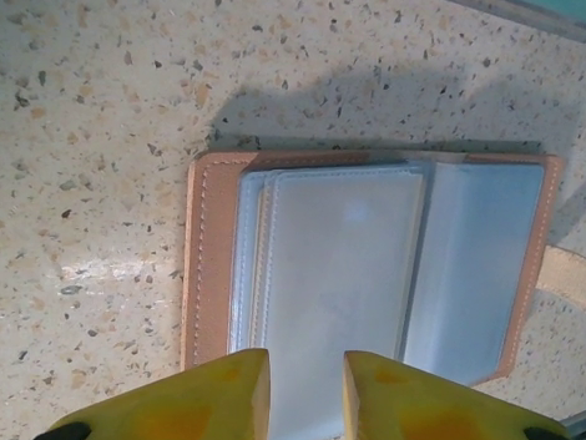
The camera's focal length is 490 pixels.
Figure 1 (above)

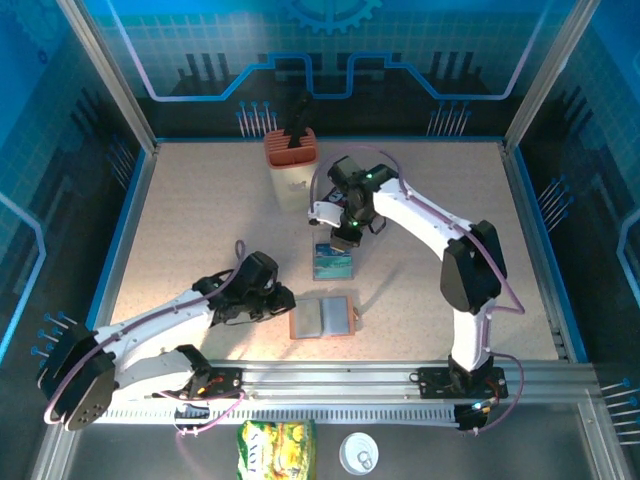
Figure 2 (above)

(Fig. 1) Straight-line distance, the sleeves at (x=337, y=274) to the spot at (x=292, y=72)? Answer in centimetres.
6 cm.
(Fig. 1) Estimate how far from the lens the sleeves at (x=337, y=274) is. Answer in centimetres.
15 cm.
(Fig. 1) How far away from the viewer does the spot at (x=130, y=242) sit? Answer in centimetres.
13 cm.
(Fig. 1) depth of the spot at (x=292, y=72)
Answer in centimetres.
14 cm.
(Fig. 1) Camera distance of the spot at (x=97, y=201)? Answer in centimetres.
12 cm.
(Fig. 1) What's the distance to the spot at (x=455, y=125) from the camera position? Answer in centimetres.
17 cm.
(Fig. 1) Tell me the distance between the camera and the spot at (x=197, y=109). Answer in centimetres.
12 cm.
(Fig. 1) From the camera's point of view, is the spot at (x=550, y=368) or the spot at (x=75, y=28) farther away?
The spot at (x=550, y=368).
